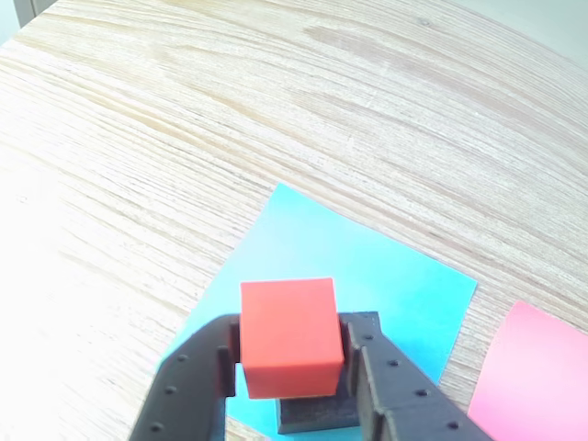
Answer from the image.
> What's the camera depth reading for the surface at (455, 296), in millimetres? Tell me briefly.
Roughly 234 millimetres.
